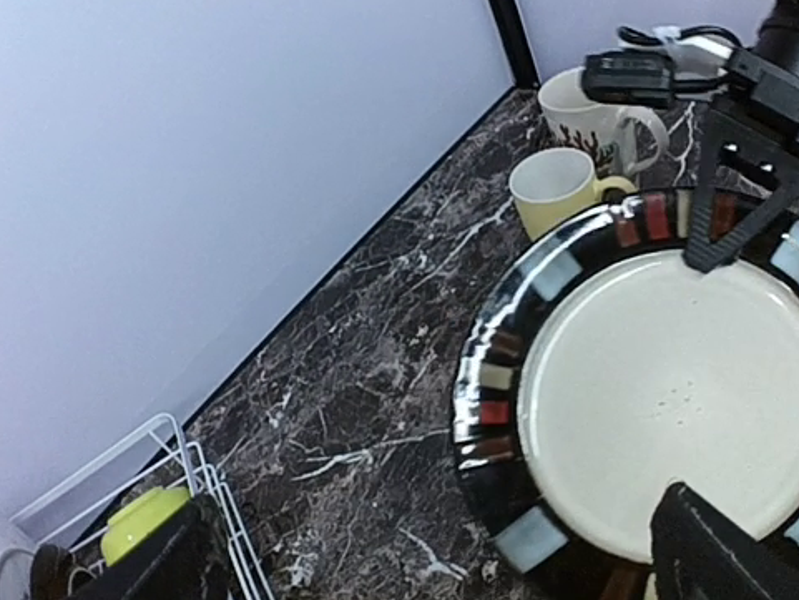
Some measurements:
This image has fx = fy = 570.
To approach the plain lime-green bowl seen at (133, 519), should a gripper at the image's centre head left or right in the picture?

Left.

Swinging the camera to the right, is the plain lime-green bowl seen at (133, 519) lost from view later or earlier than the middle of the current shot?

Earlier.

